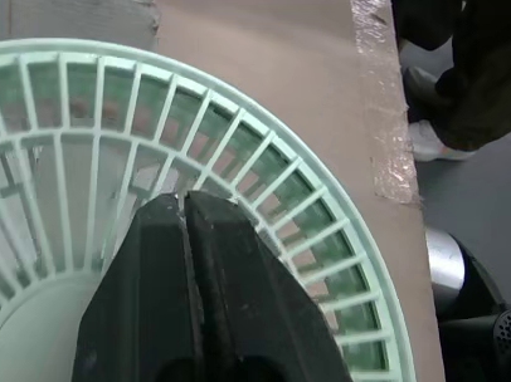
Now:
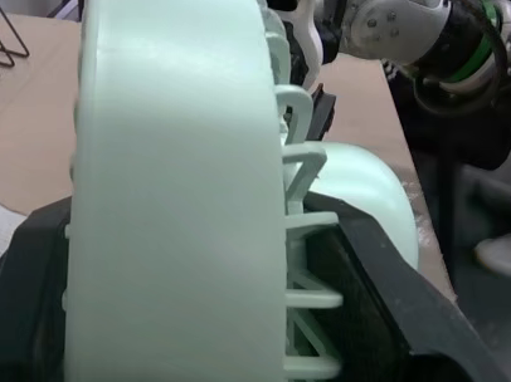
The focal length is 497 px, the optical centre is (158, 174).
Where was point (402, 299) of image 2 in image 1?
on the gripper
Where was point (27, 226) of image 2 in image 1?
on the gripper
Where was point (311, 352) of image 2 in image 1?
on the gripper
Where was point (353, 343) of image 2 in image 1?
on the gripper
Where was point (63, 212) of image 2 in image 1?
on the gripper
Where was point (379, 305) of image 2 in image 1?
on the gripper
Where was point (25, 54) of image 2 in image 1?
out of view
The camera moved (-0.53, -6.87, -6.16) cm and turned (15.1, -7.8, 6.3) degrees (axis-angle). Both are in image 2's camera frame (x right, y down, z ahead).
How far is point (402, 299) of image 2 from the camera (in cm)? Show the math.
Match in image 1: it moves with the camera, so can't triangulate
Depth ≈ 6.1 cm
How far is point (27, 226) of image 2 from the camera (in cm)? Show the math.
Match in image 1: it moves with the camera, so can't triangulate
Depth ≈ 7.4 cm
